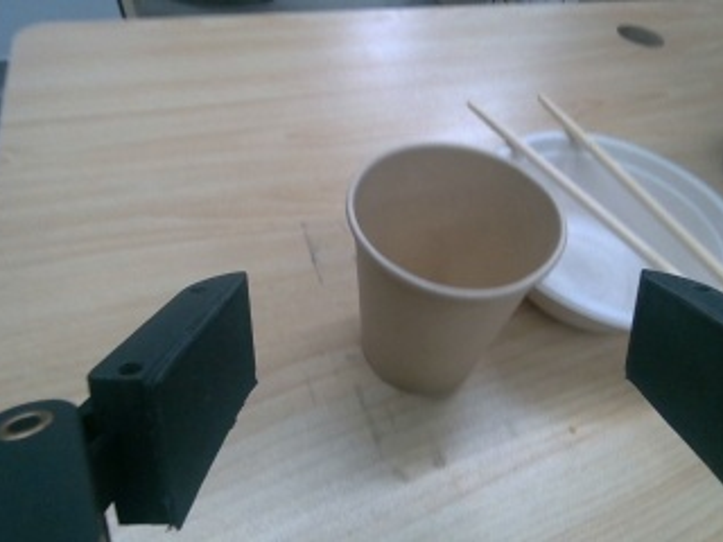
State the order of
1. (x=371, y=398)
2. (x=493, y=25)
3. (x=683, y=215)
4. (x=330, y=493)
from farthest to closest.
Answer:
(x=493, y=25) > (x=683, y=215) > (x=371, y=398) > (x=330, y=493)

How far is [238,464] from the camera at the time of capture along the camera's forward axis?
19.0cm

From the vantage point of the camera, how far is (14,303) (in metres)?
0.23

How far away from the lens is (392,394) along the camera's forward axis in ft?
0.69

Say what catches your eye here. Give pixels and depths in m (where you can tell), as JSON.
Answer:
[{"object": "chopsticks", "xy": [629, 184], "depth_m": 0.236}, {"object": "bowl", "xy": [640, 226], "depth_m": 0.264}, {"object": "cup", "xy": [450, 278]}]

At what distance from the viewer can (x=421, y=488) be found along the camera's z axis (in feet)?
0.61

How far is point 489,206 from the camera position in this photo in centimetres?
19.6

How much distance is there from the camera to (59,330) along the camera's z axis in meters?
0.22

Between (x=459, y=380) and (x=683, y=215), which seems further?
(x=683, y=215)

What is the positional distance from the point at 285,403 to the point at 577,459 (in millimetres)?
124

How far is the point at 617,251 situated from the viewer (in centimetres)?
27.3

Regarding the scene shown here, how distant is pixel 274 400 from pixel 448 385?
0.239ft

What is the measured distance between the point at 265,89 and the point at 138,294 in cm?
19.3

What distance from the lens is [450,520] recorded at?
0.594 ft

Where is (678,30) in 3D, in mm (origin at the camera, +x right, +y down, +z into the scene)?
(349, -264, 513)

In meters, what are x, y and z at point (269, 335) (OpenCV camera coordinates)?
(-0.041, 0.029, 0.226)

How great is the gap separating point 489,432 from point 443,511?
0.04 metres

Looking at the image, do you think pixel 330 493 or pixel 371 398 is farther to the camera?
pixel 371 398
